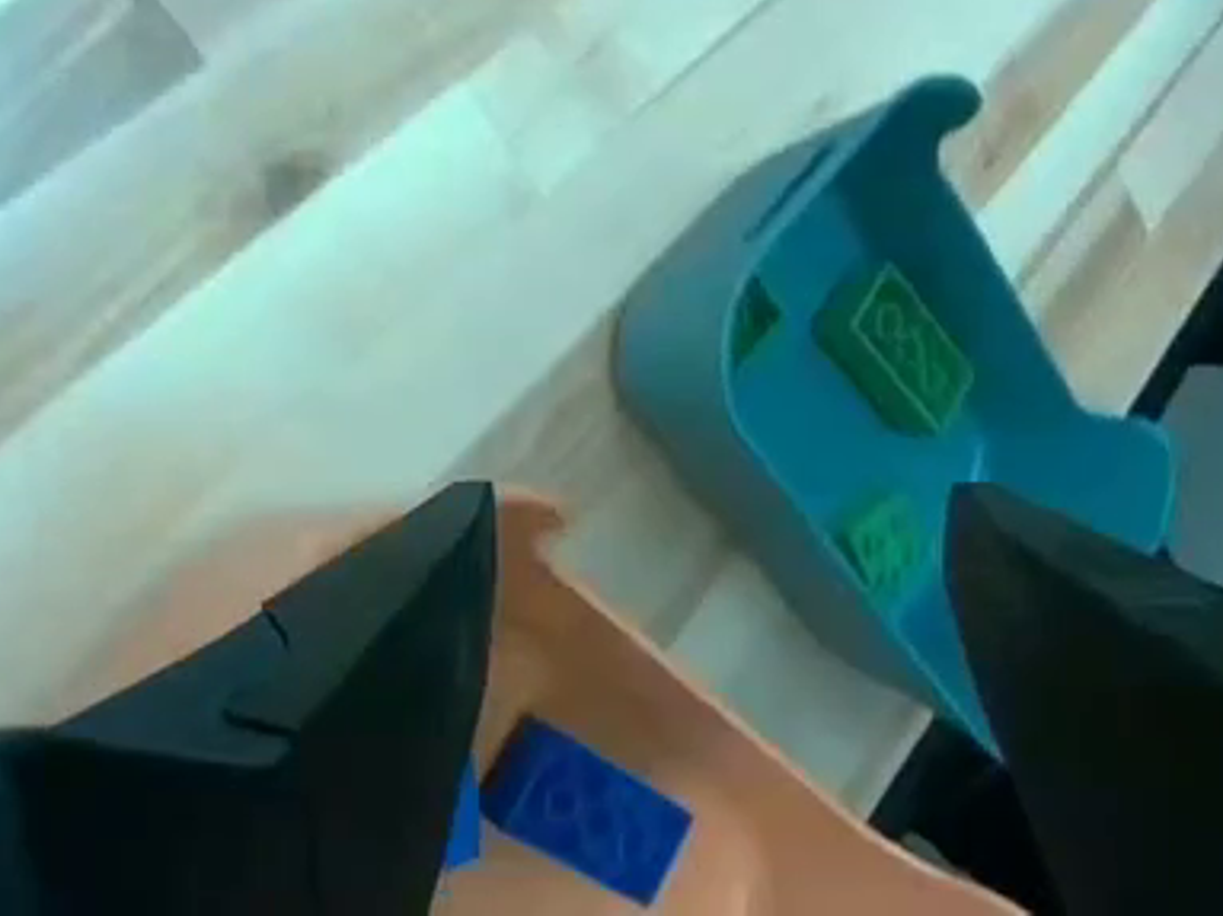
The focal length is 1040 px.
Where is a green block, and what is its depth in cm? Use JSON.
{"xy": [879, 336], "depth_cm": 37.8}
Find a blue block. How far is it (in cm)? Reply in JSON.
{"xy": [560, 802], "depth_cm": 29.4}
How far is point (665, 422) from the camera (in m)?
0.326
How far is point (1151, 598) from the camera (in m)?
0.077
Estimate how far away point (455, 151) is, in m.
0.313
